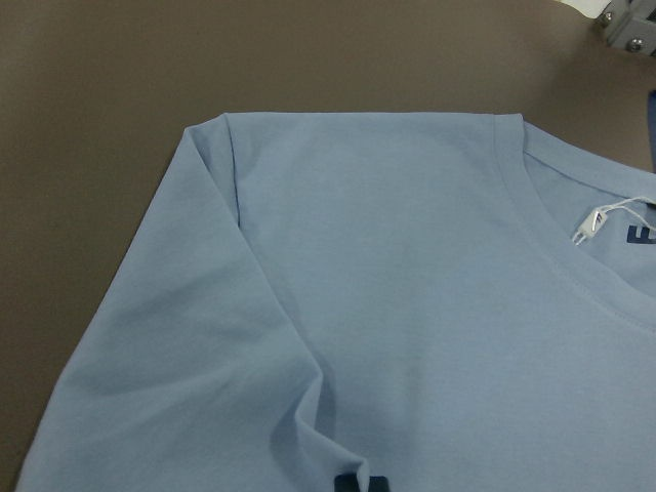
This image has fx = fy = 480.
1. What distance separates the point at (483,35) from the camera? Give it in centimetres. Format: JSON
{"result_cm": 30.7}
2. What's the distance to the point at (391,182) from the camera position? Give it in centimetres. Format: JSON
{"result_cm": 24.0}
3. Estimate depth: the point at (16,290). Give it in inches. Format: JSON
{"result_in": 7.4}
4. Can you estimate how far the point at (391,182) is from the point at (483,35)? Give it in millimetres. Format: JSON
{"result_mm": 141}
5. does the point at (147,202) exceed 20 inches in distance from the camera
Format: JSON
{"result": false}
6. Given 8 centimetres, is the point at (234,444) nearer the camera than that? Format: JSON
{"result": false}
